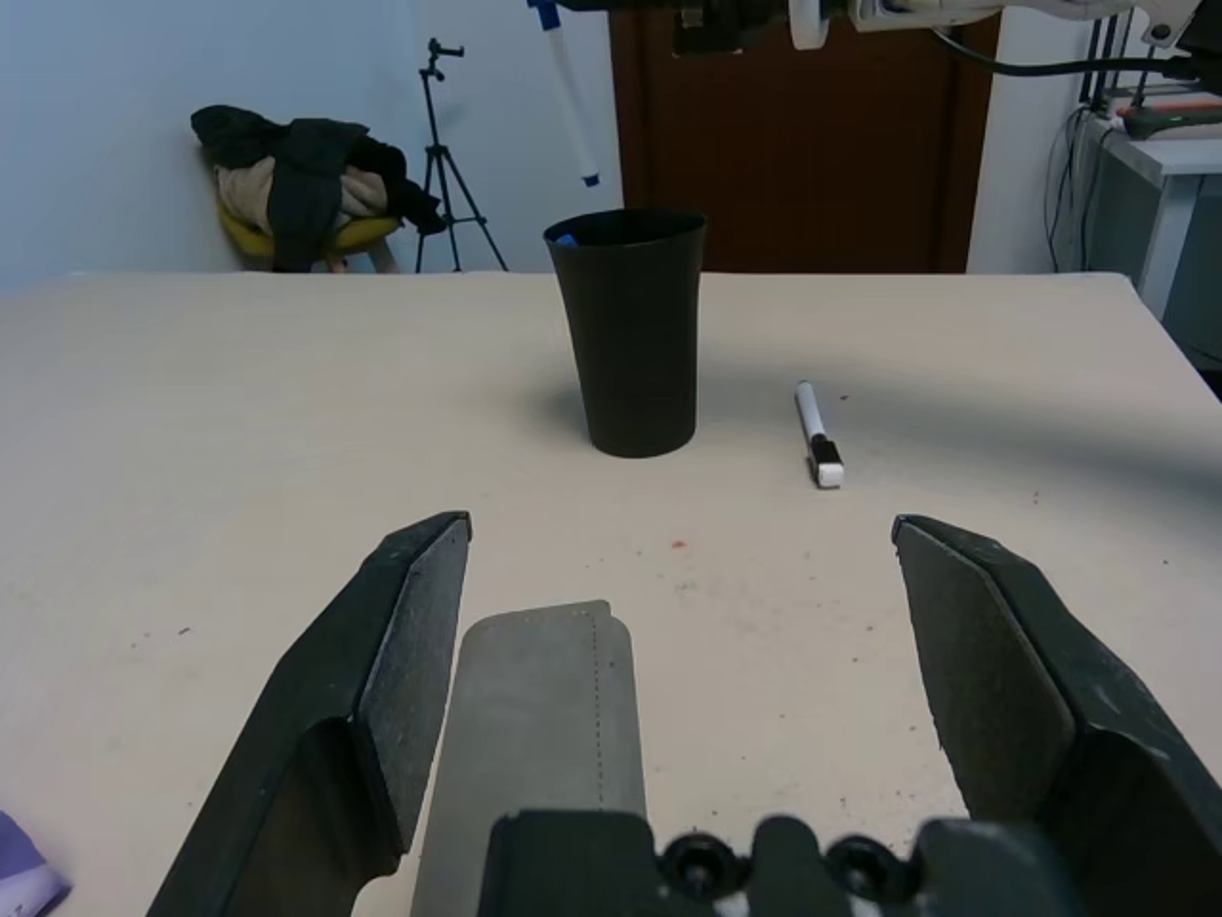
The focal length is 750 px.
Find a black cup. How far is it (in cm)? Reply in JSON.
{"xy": [625, 262], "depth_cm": 33.5}
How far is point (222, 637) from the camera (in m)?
0.303
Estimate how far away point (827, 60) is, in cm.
173.0
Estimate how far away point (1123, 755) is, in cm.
7.1
